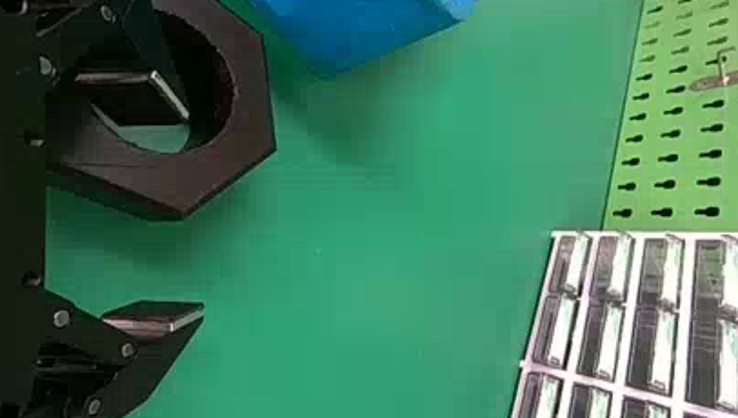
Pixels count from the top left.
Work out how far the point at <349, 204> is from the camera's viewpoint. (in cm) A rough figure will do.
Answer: 26
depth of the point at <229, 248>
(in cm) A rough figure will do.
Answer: 20
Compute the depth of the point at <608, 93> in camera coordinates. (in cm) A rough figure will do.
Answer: 64
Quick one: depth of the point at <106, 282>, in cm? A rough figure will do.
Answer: 17
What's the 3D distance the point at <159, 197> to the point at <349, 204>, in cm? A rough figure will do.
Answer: 13
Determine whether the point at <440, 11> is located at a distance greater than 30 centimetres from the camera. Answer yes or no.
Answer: no
